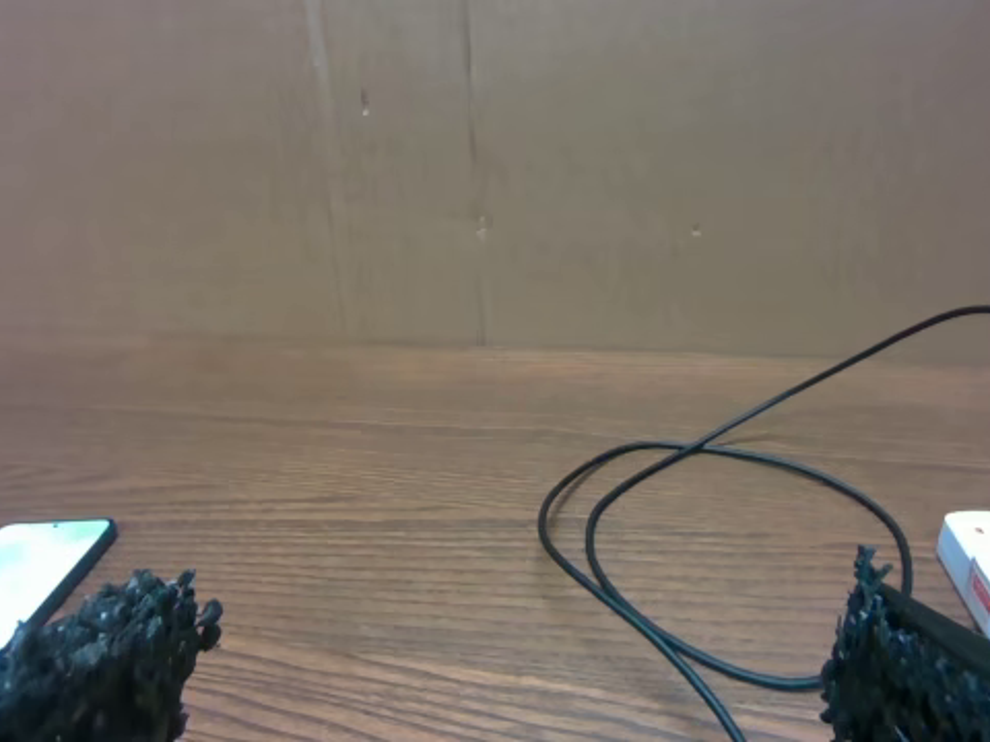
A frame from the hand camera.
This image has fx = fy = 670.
How much approach distance remains between the fingertips and the phone?
A: 0.216 m B: 0.104 m C: 0.050 m
Answer: A
What lateral offset do the fingertips have to make up to be aligned with the phone?
A: 0.285 m to the left B: 0.285 m to the right
Answer: A
